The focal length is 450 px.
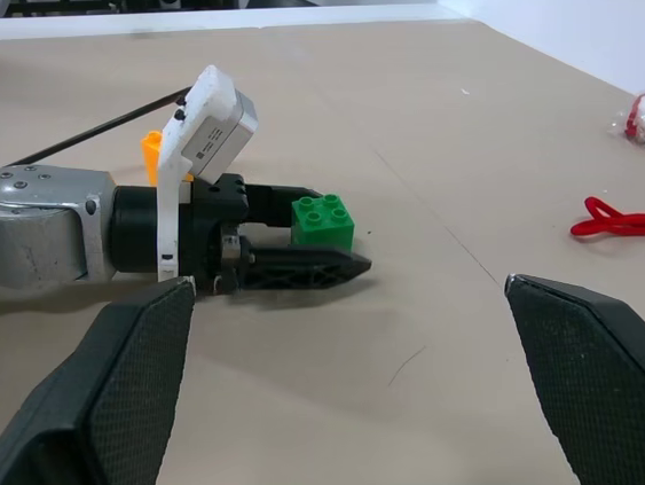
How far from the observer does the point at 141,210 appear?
0.721 ft

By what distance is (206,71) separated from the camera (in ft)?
0.66

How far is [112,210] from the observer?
21.9 centimetres

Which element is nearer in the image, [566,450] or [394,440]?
[566,450]

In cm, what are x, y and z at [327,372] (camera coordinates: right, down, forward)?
(0.2, 6.4, 22.3)

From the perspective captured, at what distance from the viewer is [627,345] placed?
6.9 cm

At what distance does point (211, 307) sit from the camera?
247 mm

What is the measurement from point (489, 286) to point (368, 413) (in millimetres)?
121

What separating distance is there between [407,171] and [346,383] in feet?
0.70

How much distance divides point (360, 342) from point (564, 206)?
8.64 inches

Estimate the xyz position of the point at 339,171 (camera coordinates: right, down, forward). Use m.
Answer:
(0.014, -0.058, 0.373)

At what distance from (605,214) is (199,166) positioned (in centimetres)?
29.5

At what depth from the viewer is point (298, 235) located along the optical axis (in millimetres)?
270

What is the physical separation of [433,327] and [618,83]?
53.2cm

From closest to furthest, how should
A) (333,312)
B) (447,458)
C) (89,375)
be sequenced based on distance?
(89,375) → (447,458) → (333,312)

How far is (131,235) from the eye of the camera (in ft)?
0.72

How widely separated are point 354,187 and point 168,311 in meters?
0.28

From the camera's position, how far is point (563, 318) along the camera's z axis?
0.08 m

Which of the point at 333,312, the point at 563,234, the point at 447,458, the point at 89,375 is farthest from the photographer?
the point at 563,234

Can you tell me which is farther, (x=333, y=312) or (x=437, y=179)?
(x=437, y=179)

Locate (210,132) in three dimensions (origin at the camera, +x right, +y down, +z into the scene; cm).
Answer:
(-4.9, -4.8, 19.7)

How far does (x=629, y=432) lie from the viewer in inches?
2.61

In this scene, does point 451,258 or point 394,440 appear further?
point 451,258
